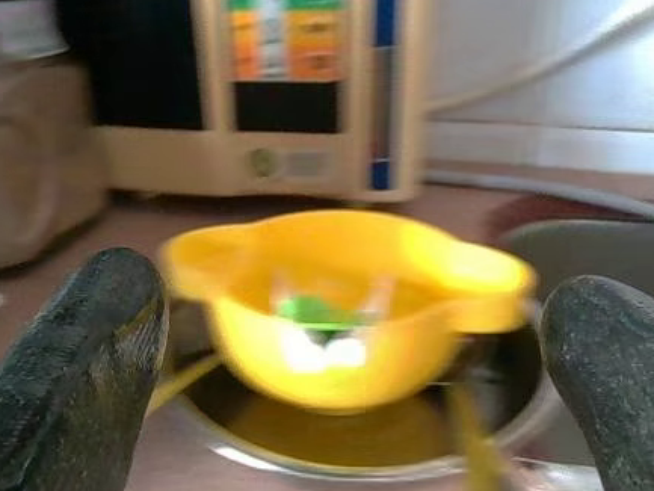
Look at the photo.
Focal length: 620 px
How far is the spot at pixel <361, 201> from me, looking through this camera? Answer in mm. 414 millimetres, roughly.
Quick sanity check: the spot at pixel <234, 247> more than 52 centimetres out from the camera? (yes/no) No
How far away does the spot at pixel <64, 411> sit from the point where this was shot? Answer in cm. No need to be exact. 6 centimetres.
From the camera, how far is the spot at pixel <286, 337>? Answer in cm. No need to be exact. It's roughly 20 centimetres from the lens.
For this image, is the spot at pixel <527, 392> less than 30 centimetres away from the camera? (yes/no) Yes
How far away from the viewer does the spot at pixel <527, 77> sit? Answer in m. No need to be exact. 0.51 metres or so.
